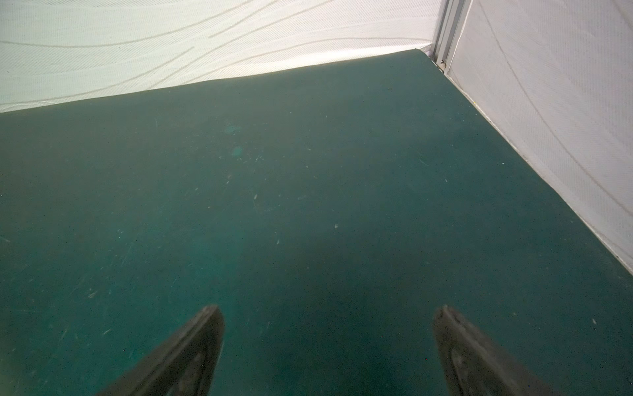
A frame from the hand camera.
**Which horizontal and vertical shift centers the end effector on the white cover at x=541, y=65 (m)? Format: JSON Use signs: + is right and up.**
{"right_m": 0.234, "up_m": 0.098}

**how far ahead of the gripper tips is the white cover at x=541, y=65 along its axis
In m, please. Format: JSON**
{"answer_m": 0.214}

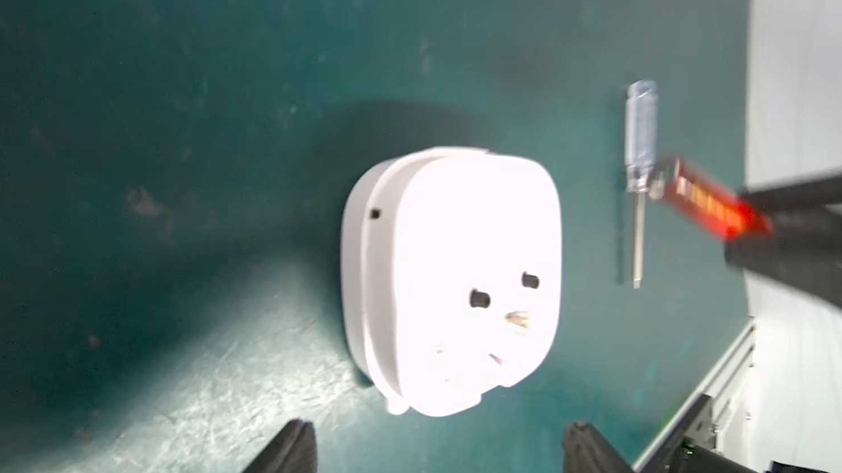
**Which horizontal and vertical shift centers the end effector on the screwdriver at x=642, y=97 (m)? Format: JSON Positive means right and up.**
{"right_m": 0.155, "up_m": 0.043}

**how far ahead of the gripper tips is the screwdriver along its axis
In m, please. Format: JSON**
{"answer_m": 0.239}

